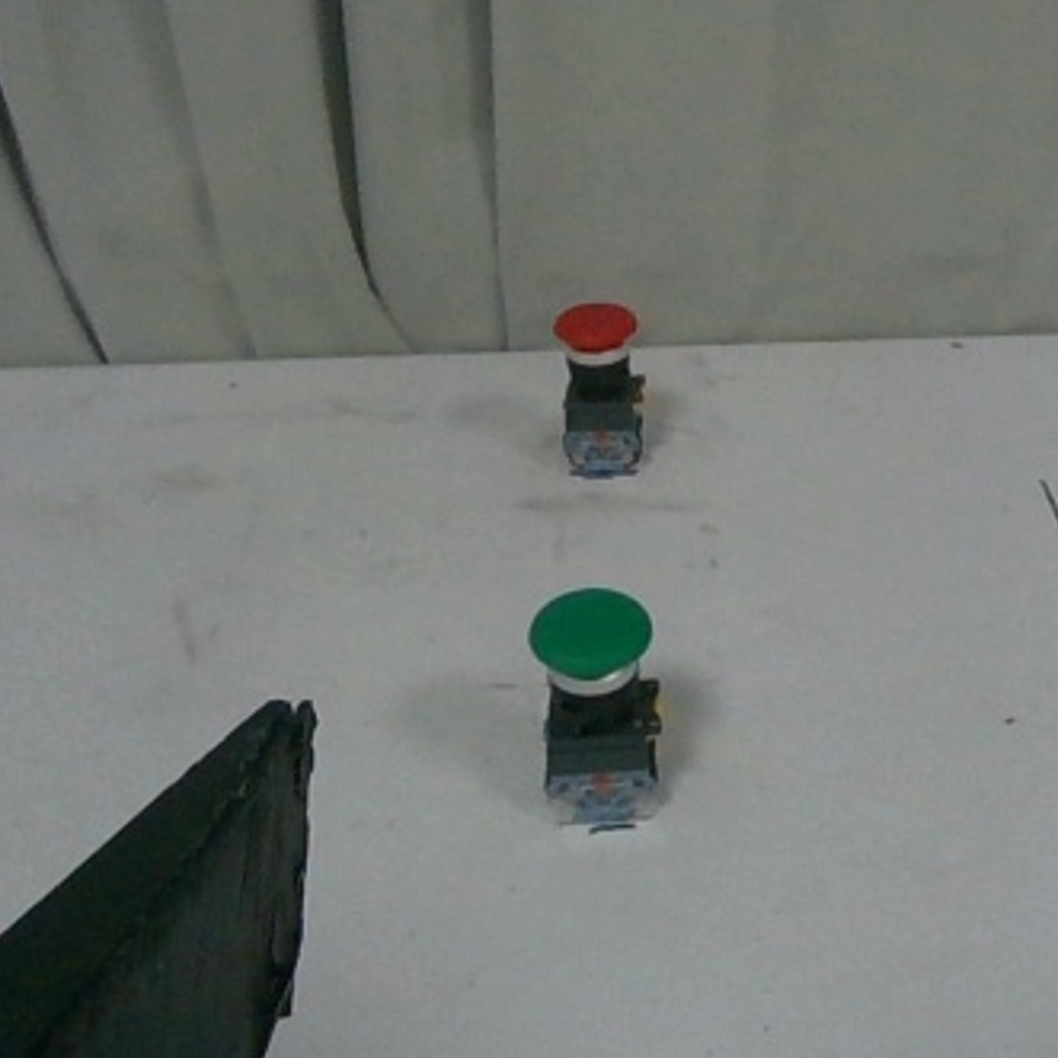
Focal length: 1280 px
Checking the red button against the round cap at [592, 637], the one with less depth is the round cap.
The span of the round cap at [592, 637] from edge to edge is 0.036 meters.
